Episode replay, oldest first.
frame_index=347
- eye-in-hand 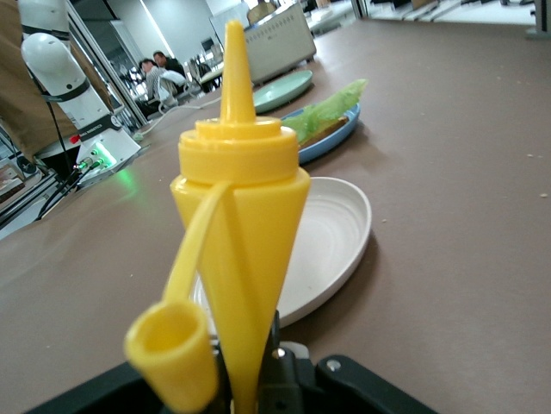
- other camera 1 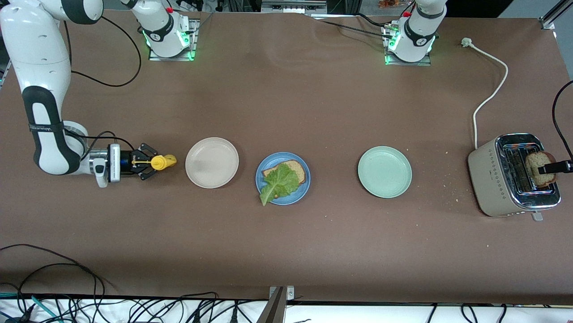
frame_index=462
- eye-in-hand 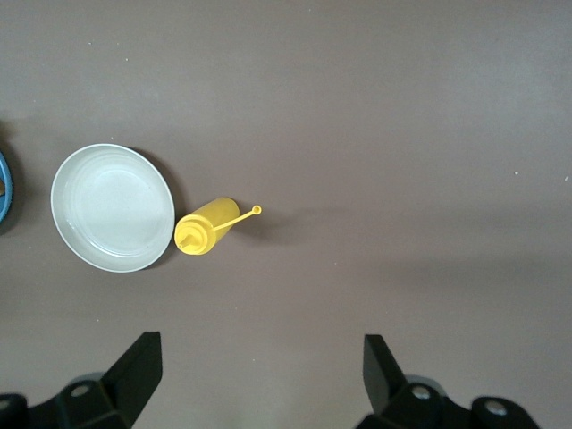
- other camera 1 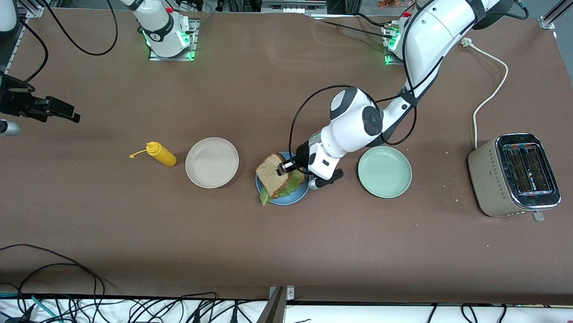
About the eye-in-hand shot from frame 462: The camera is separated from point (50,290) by 58.9 centimeters.
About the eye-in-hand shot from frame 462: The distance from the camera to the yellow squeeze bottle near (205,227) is 38.7 centimeters.
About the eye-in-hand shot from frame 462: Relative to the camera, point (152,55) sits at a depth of 48.7 centimeters.
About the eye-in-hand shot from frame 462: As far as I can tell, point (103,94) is 50.7 centimeters from the camera.
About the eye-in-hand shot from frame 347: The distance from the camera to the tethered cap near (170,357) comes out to 7.0 centimeters.
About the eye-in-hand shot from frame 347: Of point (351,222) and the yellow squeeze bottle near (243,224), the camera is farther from point (351,222).
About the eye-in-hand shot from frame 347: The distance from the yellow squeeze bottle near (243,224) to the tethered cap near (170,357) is 3.8 centimeters.
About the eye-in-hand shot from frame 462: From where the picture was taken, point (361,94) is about 47.0 centimeters away.
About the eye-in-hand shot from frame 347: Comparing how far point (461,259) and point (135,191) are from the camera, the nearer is point (461,259).
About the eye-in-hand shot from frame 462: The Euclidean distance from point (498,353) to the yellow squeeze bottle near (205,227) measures 48.3 centimeters.
